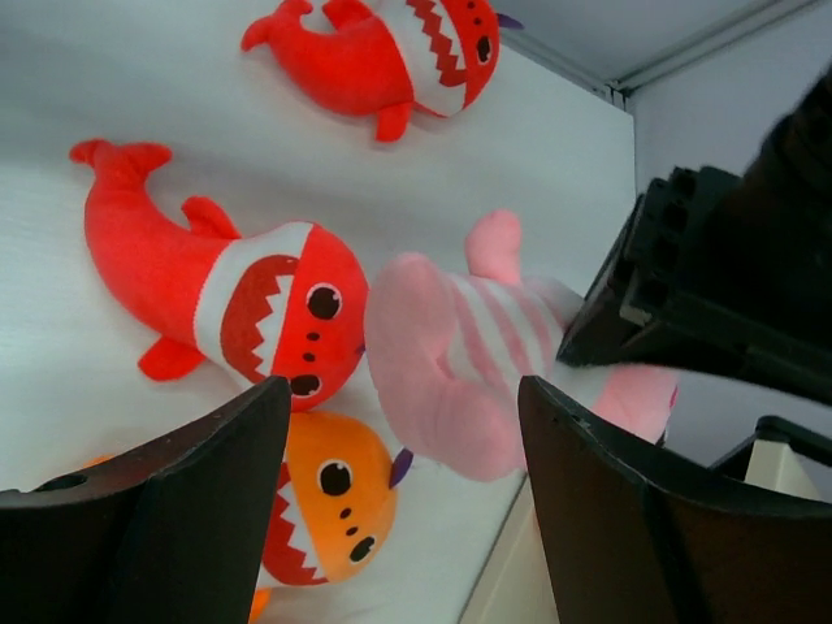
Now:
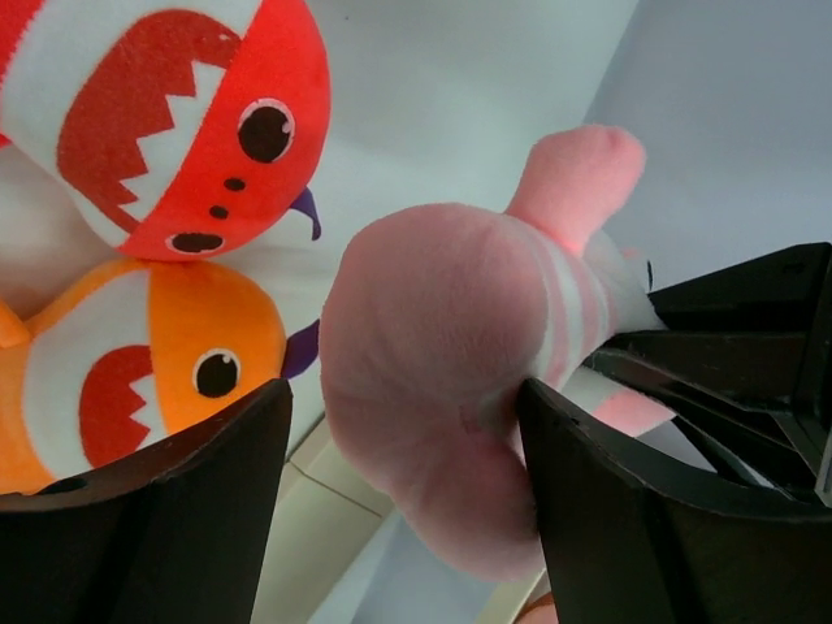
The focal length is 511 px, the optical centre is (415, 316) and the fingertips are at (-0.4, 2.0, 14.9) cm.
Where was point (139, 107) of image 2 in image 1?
[254, 306]
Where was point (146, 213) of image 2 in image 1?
[269, 369]
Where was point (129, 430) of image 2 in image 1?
[281, 527]
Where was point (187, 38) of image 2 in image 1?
[271, 267]
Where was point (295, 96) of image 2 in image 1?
[336, 278]
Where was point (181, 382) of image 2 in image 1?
[310, 485]
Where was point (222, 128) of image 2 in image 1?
[298, 305]
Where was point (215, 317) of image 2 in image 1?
[328, 438]
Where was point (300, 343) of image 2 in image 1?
[400, 461]
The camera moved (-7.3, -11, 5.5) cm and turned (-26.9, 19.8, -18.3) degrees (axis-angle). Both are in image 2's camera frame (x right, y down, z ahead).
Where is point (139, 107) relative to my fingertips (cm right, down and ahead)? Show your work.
Match in image 1: (254, 306)
Lens distortion: small
Without the rotation = (254, 306) rotated by (26.9, -19.8, 18.3) degrees = (36, -100)
Shift in y = -100 - 107 = -207 px
Pixels from centre = -100 - 316 = -416 px
Depth = (focal length * move down - pixels from centre * move ahead) / shift = (511 * (-11) - (-416) * 5.5) / (-207) = (-5621 - (-2288)) / (-207) = -3333 / (-207) = 16.1 cm
Right of the camera ~ -8.8 cm
Down from the camera ~ -6.7 cm
Offset = (right, down, depth) - fingertips = (-8.8, -6.7, 16.1) - (-0.4, 2.0, 14.9) = (-8.4, -8.7, 1.2) cm
Between the fingers? no
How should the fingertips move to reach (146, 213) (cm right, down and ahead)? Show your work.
Match in image 1: (269, 369)
Lens distortion: small
Without the rotation = (269, 369) rotated by (26.9, -19.8, 18.3) degrees = (52, 6)
Shift in y = 6 - 213 = -207 px
Pixels from centre = 6 - 316 = -310 px
Depth = (focal length * move down - pixels from centre * move ahead) / shift = (511 * (-11) - (-310) * 5.5) / (-207) = (-5621 - (-1705)) / (-207) = -3916 / (-207) = 18.9 cm
Right of the camera ~ -10.1 cm
Down from the camera ~ -3.8 cm
Offset = (right, down, depth) - fingertips = (-10.1, -3.8, 18.9) - (-0.4, 2.0, 14.9) = (-9.7, -5.8, 4.0) cm
Between the fingers? no
